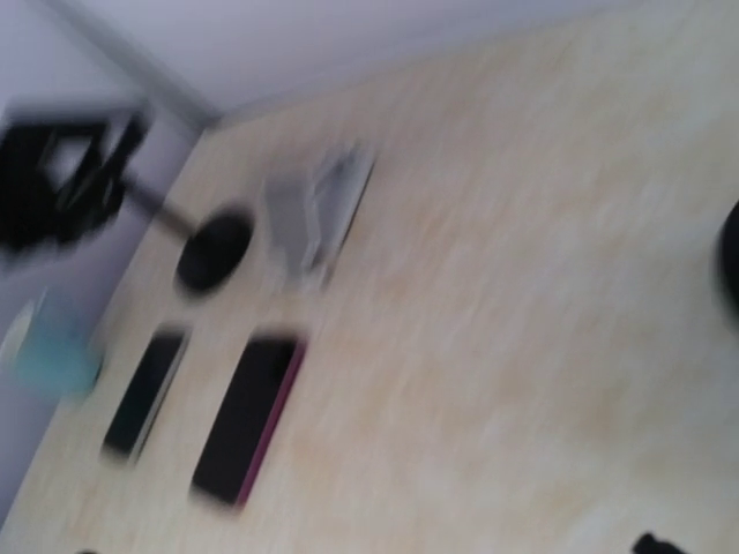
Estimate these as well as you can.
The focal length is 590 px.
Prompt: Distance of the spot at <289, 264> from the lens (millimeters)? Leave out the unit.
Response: 522

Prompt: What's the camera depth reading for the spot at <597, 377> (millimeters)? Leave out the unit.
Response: 309

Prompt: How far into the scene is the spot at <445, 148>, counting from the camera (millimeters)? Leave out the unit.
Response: 495

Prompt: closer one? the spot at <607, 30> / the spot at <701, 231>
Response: spot at <701, 231>

